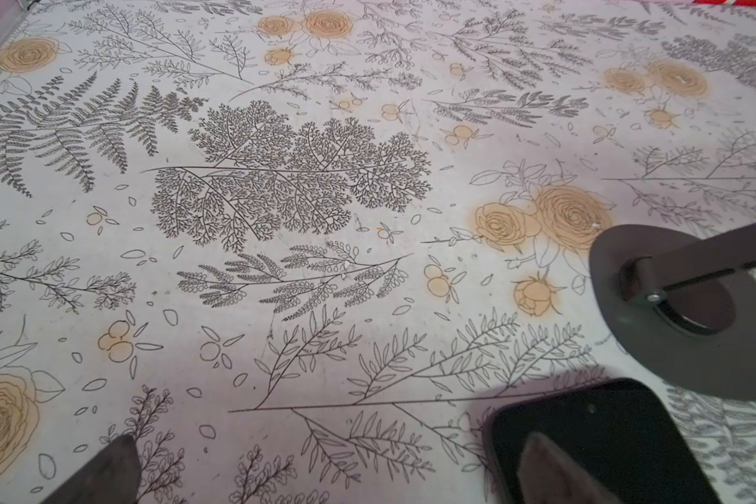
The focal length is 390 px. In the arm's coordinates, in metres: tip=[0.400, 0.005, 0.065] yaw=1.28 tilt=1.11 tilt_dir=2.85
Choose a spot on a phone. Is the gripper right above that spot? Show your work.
Phone: pixel (610, 424)
Spot straight below the gripper: (330, 487)
Error right in the image ≈ 0.105 m
Error up in the image ≈ 0.018 m
Image right, in the arm's axes = (cos(yaw), sin(yaw)) = (cos(1.28), sin(1.28)) = (0.287, 0.958)
Image up, in the arm's axes = (-sin(yaw), cos(yaw)) = (-0.958, 0.287)
Move = error right × image right + error up × image up = 0.105 × (0.287, 0.958) + 0.018 × (-0.958, 0.287) = (0.013, 0.106) m
New position = tip + move = (0.400, 0.005) + (0.013, 0.106) = (0.413, 0.111) m
Distance to move = √(0.013² + 0.106²) = 0.107 m
Lined up (within 0.02 m)? 0.107 ≥ 0.02, so no
